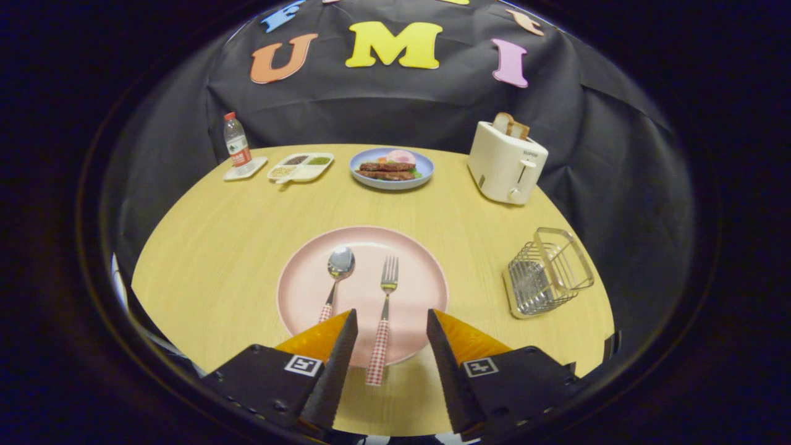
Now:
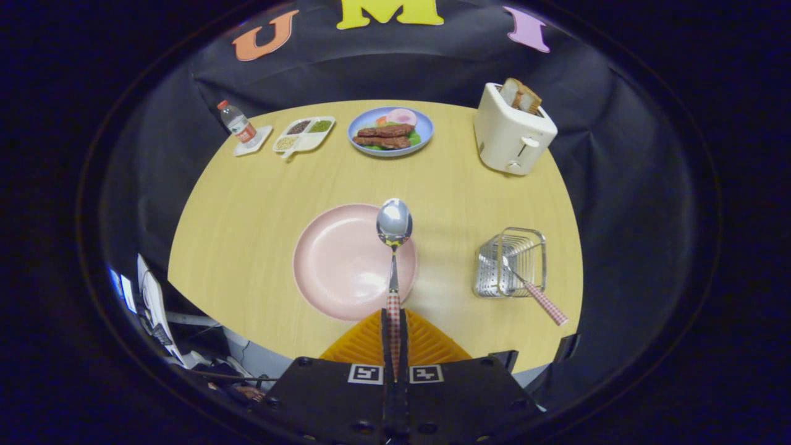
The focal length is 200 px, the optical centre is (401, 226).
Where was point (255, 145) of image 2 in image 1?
[247, 172]
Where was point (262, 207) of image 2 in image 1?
[246, 228]
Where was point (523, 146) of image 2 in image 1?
[522, 168]
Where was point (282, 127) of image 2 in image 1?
[278, 159]
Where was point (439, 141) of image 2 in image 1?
[439, 179]
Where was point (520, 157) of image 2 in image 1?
[519, 183]
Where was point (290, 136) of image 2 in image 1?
[287, 166]
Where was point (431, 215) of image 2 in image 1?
[445, 242]
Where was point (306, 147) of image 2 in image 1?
[304, 177]
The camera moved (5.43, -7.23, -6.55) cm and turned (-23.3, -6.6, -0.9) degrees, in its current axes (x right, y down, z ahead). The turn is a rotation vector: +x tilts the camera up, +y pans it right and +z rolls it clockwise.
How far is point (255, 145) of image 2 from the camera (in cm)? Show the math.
Same point in image 1: (247, 172)
Lens distortion: too large to triangulate
Estimated depth: about 43.0 cm
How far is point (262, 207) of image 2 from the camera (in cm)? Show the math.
Same point in image 1: (246, 228)
Lens distortion: too large to triangulate
Estimated depth: about 35.8 cm
